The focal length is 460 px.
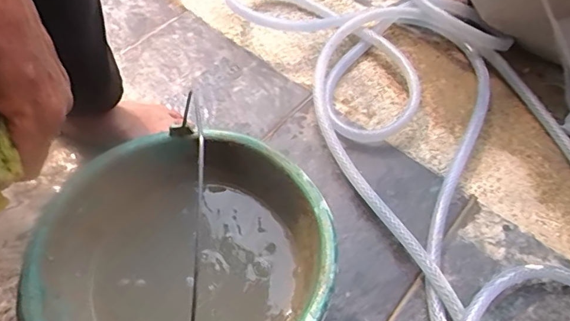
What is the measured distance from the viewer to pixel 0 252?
0.602 meters

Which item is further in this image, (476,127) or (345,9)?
(345,9)

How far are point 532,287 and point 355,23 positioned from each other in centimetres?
52.2

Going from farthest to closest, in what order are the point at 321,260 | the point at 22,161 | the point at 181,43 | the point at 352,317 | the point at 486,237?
1. the point at 181,43
2. the point at 486,237
3. the point at 352,317
4. the point at 321,260
5. the point at 22,161

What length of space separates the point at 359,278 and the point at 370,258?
3.1 centimetres

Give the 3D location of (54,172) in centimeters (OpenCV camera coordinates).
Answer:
(-31.7, 1.7, 65.8)

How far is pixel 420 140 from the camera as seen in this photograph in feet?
2.323

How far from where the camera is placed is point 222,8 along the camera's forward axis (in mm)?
853

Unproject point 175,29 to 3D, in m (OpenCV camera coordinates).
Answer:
(-0.195, -0.234, 0.842)

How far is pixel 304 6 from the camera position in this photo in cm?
86.6

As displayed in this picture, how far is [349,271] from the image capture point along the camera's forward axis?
0.584 metres

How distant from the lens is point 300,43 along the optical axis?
2.662ft

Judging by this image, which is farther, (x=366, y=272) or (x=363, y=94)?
(x=363, y=94)

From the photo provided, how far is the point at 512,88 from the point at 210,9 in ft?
1.832

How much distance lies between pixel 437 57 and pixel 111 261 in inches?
25.06

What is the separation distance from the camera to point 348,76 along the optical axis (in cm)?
78.2

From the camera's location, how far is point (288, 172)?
0.472 m

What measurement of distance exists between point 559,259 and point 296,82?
0.474 m

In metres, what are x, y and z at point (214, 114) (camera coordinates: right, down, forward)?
(-0.109, -0.071, 0.731)

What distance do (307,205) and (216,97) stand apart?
34.1 centimetres

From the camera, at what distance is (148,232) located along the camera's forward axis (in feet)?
1.661

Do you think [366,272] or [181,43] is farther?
[181,43]

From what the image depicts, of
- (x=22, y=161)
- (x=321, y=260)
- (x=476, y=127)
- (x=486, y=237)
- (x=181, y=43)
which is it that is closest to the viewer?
(x=22, y=161)
